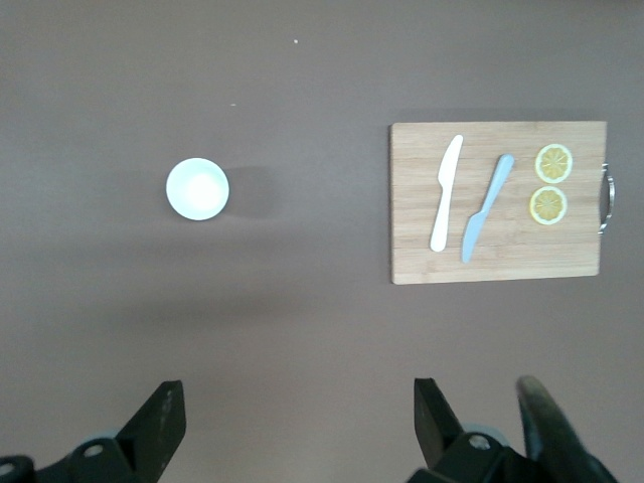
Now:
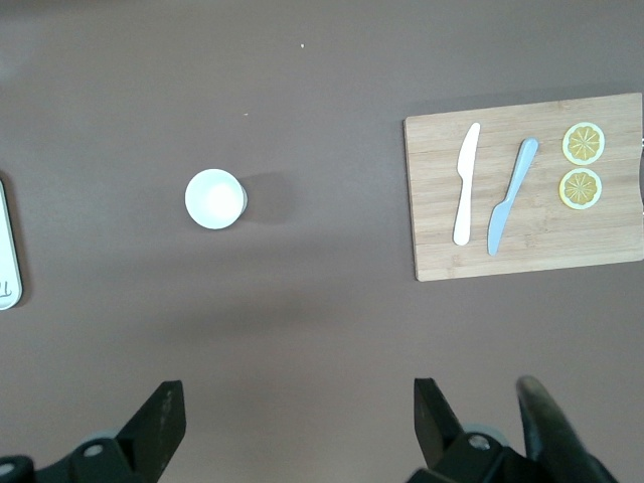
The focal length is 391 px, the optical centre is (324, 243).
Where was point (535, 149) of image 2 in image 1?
[511, 165]
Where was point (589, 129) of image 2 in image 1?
[559, 150]
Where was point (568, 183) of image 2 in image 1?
[537, 199]
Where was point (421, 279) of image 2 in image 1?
[396, 282]
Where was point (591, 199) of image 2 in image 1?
[556, 216]
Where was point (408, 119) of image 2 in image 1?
[394, 125]
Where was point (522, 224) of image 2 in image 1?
[494, 235]
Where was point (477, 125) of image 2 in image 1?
[460, 137]
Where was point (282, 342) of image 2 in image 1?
[255, 339]
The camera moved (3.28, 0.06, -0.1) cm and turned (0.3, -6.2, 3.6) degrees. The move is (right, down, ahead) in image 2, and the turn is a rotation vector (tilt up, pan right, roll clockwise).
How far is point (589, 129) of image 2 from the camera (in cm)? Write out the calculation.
Same point in image 1: (559, 150)
Lens distortion: small
With the camera's turn undone = (559, 150) rotated by (-0.3, 6.2, -3.6) degrees = (613, 128)
Disparity in x = 613 - 589 = 24 px
Pixels from centre = 613 - 324 = 289 px
Depth = (focal length × move right - pixels from centre × move ahead) / disparity = (391 × 3.28 - 289 × (-0.1)) / 24 = (1282.48 - (-28.9)) / 24 = 1311.38 / 24 = 54.6 cm
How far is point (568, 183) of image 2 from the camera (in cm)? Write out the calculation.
Same point in image 1: (537, 199)
Lens distortion: small
With the camera's turn undone = (537, 199) rotated by (-0.3, 6.2, -3.6) degrees = (592, 183)
Disparity in x = 592 - 568 = 24 px
Pixels from centre = 592 - 324 = 268 px
Depth = (focal length × move right - pixels from centre × move ahead) / disparity = (391 × 3.28 - 268 × (-0.1)) / 24 = (1282.48 - (-26.8)) / 24 = 1309.28 / 24 = 54.6 cm
